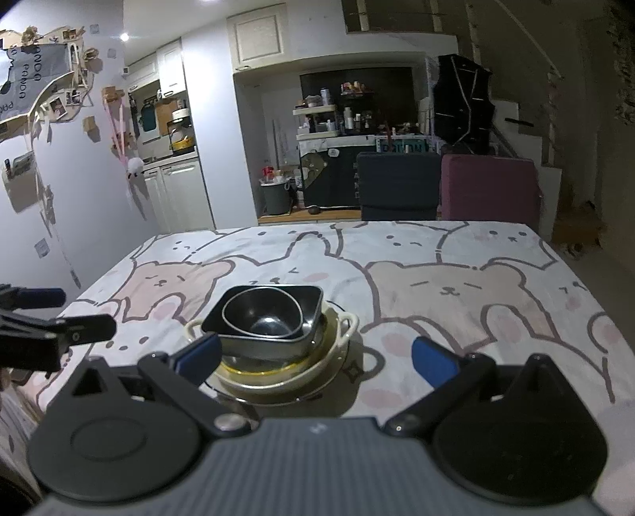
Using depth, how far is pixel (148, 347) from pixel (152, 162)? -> ~2.52m
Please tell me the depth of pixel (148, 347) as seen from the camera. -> ~0.43m
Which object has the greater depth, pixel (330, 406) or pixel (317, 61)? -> pixel (317, 61)
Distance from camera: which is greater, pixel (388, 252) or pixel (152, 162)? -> pixel (152, 162)
